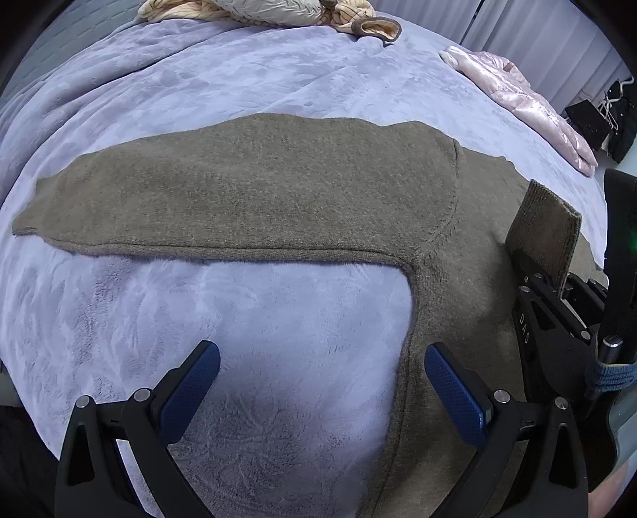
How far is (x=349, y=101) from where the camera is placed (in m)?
0.21

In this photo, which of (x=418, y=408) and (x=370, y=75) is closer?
(x=418, y=408)

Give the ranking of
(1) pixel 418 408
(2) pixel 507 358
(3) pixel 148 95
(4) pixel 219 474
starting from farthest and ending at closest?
(3) pixel 148 95
(2) pixel 507 358
(1) pixel 418 408
(4) pixel 219 474

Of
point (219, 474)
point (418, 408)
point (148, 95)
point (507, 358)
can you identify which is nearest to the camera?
point (219, 474)

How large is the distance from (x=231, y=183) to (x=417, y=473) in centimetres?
20.5

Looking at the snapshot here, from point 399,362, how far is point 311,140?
0.17 m

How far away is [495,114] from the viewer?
316 millimetres

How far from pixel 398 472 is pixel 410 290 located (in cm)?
11.1

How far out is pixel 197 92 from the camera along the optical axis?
0.20 m

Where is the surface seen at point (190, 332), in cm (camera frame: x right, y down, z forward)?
(-6.9, 3.1, 11.5)

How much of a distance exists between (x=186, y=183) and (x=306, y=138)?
0.322 feet

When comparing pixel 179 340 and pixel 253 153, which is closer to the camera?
pixel 179 340

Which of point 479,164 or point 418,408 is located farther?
point 479,164

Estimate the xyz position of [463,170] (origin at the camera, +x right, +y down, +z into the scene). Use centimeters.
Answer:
(14.6, -10.5, 20.6)

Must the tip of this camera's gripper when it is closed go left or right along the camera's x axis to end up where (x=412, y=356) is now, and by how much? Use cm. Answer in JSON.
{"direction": "right", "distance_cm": 5.2}

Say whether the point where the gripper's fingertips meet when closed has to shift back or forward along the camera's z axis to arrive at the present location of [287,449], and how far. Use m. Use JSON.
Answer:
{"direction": "back", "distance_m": 0.034}

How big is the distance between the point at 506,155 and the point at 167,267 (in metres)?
0.42

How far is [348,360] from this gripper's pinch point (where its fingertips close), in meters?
0.02

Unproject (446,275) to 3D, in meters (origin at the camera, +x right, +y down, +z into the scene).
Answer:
(0.084, 0.002, 0.149)

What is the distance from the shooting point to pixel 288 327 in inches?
4.88

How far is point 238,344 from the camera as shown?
116 mm

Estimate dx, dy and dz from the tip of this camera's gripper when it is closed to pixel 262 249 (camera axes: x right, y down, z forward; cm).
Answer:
(-3.2, -4.8, 0.2)

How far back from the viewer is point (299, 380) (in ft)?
0.37

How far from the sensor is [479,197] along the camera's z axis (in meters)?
0.20

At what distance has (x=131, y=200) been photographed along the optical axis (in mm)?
130

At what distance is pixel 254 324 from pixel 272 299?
17mm

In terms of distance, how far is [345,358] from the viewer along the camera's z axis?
0.401ft
